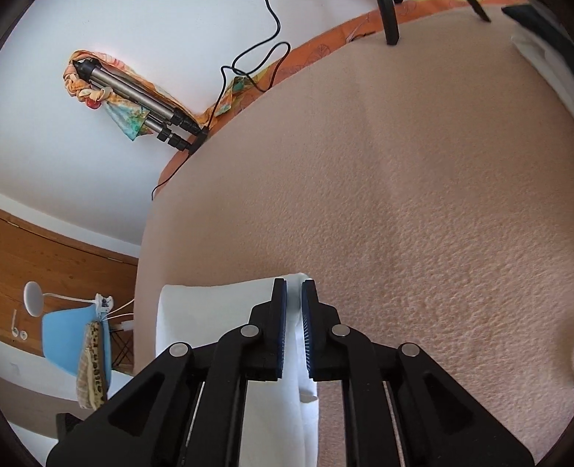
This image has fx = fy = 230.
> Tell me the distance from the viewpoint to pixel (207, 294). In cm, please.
19.7 cm
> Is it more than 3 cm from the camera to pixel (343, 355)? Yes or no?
yes
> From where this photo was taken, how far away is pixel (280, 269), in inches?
6.5 in
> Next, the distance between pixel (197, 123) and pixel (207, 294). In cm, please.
32.1 cm
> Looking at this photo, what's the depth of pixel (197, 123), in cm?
36.4 cm
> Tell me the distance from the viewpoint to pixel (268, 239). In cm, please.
18.1 cm
